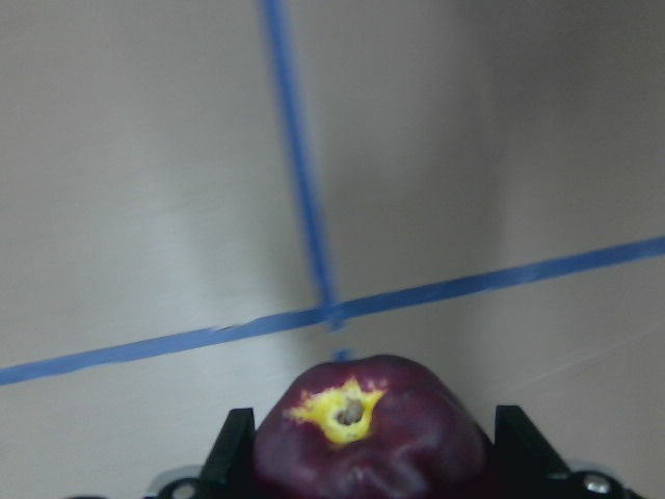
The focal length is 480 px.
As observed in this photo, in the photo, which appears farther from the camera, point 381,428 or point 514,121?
point 514,121

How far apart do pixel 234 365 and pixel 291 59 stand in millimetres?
163

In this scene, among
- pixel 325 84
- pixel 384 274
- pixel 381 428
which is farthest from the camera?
pixel 384 274

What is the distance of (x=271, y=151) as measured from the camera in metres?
0.239

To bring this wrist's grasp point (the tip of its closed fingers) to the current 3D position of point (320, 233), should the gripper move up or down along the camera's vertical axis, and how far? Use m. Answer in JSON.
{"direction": "up", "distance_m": 0.067}

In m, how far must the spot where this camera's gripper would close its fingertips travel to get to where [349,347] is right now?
0.104

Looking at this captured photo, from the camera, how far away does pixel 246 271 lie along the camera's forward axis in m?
0.254

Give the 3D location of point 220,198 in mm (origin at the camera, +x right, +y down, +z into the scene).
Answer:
(-58, -27, 245)

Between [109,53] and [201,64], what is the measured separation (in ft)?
0.143

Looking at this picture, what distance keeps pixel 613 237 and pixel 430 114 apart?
0.115 meters

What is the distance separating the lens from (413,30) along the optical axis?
225 mm

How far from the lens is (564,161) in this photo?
0.239 m

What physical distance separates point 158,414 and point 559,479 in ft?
0.751

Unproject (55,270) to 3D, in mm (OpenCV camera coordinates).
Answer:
(-148, 10, 255)

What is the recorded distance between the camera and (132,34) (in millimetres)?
226

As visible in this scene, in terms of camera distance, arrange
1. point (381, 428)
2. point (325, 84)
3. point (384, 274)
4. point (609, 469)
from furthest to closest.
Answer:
1. point (609, 469)
2. point (384, 274)
3. point (325, 84)
4. point (381, 428)

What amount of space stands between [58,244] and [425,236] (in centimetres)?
19.1

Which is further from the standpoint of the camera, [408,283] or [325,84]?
[408,283]

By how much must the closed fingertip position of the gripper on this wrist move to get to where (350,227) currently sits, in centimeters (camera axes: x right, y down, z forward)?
(-0.4, -7.0, 8.8)

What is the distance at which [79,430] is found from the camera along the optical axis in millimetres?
278

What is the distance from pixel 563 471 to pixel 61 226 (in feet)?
0.810

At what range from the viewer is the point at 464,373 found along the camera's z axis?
267mm

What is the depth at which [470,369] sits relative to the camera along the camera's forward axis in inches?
10.51

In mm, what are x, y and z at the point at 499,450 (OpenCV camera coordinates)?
(50, 61, 147)

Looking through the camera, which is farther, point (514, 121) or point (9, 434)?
point (9, 434)

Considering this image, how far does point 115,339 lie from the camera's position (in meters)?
0.265

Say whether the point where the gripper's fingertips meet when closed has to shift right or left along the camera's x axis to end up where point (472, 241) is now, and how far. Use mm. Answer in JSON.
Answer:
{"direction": "right", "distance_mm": 58}
